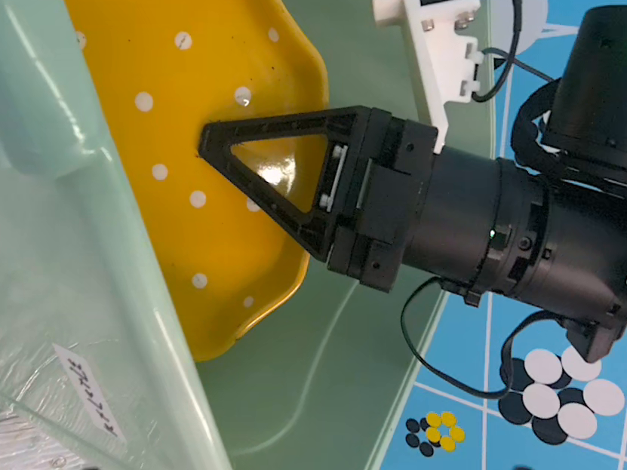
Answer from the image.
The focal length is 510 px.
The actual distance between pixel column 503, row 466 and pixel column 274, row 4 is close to 539 mm.
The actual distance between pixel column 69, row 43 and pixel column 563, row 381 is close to 564 mm.
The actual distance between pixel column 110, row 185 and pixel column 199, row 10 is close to 161 mm.
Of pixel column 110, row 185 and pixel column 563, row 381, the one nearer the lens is pixel column 110, row 185.
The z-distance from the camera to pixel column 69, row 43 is 82 mm.
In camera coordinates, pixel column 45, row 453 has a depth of 297 mm.
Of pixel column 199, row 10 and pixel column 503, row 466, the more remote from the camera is pixel column 503, row 466.
